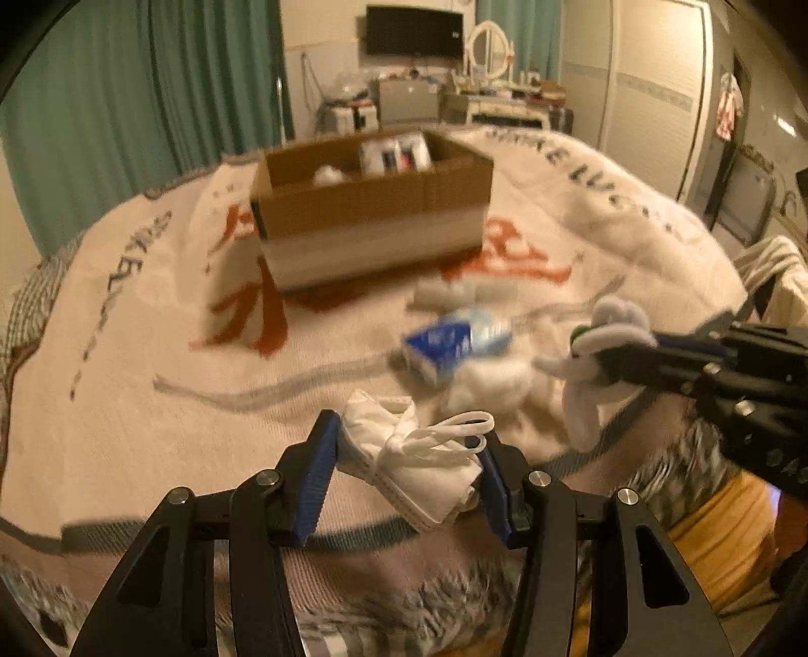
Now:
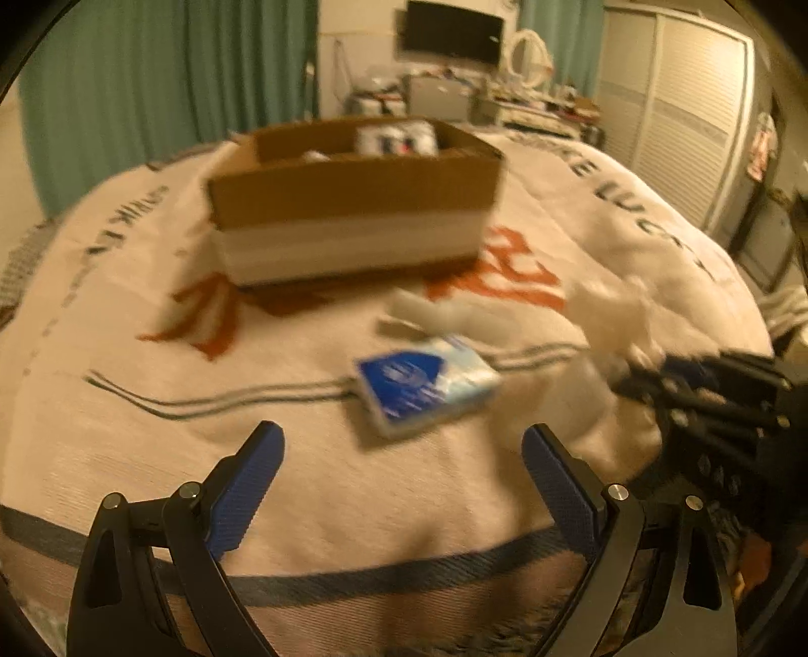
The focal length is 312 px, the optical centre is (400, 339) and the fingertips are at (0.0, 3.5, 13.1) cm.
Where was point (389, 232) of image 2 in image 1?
[408, 232]
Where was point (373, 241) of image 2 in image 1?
[396, 240]
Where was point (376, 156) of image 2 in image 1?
[384, 170]
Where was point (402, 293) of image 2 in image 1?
[422, 282]
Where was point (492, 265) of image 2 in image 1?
[491, 250]
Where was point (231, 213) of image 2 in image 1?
[272, 229]
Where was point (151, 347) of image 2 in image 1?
[205, 352]
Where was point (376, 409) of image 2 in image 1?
[428, 366]
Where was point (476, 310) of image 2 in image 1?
[485, 287]
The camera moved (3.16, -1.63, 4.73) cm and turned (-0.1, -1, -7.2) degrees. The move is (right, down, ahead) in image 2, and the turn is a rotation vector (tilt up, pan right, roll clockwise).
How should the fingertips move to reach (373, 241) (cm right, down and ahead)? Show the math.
In image 1: (396, 240)
Lens distortion: small
Without the rotation = (396, 240) rotated by (0.1, 1, 7.2) degrees = (414, 240)
Shift in x = 414 − 373 = 41 px
Pixels from centre = 414 − 400 = 14 px
Depth = (focal length × move right − pixels from centre × move ahead) / shift = (312 × 3.16 − 14 × 4.73) / 41 = (985.92 − 66.22) / 41 = 919.7 / 41 = 22.4 cm
Right of the camera ≈ -2.0 cm
Down from the camera ≈ -7.3 cm
Offset = (right, down, depth) − fingertips = (-2.0, -7.3, 22.4) − (0.0, 3.5, 13.1) = (-2.0, -10.8, 9.3) cm
Between the fingers? no
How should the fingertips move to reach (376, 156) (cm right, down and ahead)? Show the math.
In image 1: (384, 170)
Lens distortion: too large to triangulate
Depth by eye ≈ 17.0 cm
Right of the camera ≈ -1.5 cm
Down from the camera ≈ -11.3 cm
Offset = (right, down, depth) − fingertips = (-1.5, -11.3, 17.0) − (0.0, 3.5, 13.1) = (-1.5, -14.8, 3.9) cm
Between the fingers? no
